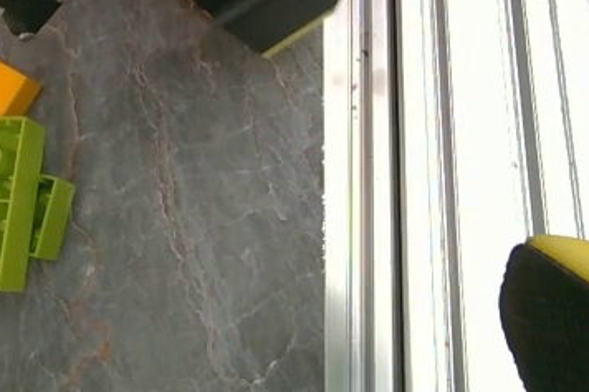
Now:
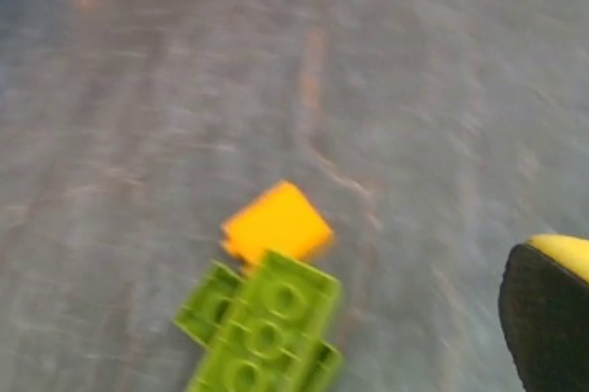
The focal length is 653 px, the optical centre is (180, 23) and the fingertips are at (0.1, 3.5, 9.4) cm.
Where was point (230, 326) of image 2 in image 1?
out of view
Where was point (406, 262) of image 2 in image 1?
[106, 76]
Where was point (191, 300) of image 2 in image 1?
out of view
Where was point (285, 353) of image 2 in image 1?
[0, 201]
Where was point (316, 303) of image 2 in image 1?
[17, 146]
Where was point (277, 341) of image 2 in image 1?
out of view
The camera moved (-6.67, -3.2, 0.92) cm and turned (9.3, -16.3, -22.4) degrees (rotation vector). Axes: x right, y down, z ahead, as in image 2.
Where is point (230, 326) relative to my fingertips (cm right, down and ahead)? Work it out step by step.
Same point in image 1: out of view, so can't triangulate
Estimated depth ≈ 24.9 cm
Right of the camera = (x - centre x) · depth / focal length = (230 - 180) · 24.9 / 653 = 1.9 cm
Down from the camera = (y - centre y) · depth / focal length = (326 - 23) · 24.9 / 653 = 11.6 cm
From the fingertips = (right, down, depth) - fingertips = (1.9, 11.6, 24.9) - (0.1, 3.5, 9.4) = (1.8, 8.1, 15.5) cm
Between the fingers? no
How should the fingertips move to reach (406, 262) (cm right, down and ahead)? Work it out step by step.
Same point in image 1: (106, 76)
Lens distortion: small
Without the rotation = (106, 76) rotated by (-9.3, 16.3, 22.4) degrees = (253, 187)
Parallax in x = 253 - 406 = -153 px
Pixels from centre = 253 - 180 = 73 px
Depth = (focal length · move right - pixels from centre · move ahead) / parallax = (653 · (-6.67) - 73 · 0.92) / (-153) = (-4355.51 - 67.16) / (-153) = -4422.67 / (-153) = 28.9 cm
Right of the camera = (x - centre x) · depth / focal length = (406 - 180) · 28.9 / 653 = 10.0 cm
Down from the camera = (y - centre y) · depth / focal length = (262 - 23) · 28.9 / 653 = 10.6 cm
From the fingertips = (right, down, depth) - fingertips = (10.0, 10.6, 28.9) - (0.1, 3.5, 9.4) = (9.9, 7.1, 19.5) cm
Between the fingers? no
